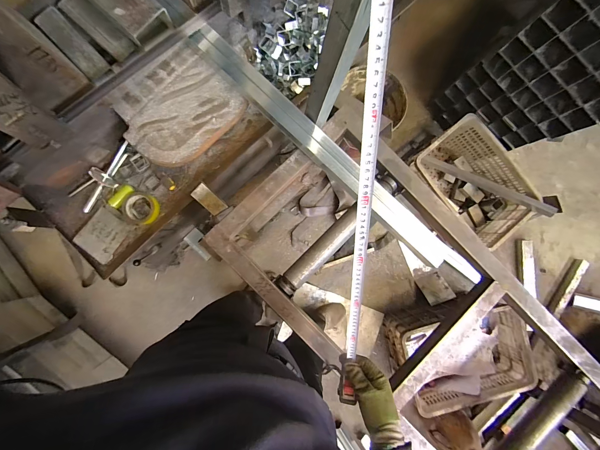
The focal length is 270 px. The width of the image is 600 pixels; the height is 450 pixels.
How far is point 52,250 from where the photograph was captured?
1356mm

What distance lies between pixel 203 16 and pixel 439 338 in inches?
40.72

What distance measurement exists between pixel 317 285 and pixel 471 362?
0.82 metres

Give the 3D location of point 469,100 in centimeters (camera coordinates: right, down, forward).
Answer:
(74.9, -55.2, 119.2)

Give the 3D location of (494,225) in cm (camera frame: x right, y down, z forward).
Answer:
(92.5, 0.2, 128.1)

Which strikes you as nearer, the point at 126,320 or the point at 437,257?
the point at 126,320

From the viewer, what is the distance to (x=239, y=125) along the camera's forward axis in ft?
3.02

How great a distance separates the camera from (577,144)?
1395 mm

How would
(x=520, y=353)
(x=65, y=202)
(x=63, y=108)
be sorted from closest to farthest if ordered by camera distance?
(x=63, y=108) < (x=65, y=202) < (x=520, y=353)

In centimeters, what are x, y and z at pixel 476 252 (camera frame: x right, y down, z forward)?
(48.8, 7.6, 74.5)

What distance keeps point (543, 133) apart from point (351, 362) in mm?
1167

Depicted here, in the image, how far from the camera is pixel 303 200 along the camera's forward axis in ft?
4.67

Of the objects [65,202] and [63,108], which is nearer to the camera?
[63,108]

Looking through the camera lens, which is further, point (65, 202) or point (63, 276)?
point (63, 276)

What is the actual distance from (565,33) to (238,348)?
3.905ft

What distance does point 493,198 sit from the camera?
4.389 ft

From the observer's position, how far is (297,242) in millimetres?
1394

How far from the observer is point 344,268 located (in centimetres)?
140.0

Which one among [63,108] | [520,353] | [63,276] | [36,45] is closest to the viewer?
[36,45]

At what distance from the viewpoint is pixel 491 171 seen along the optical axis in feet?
4.25

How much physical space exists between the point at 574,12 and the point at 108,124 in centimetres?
132.5

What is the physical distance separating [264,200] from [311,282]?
2.503 feet

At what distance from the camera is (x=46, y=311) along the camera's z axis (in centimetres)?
118.8
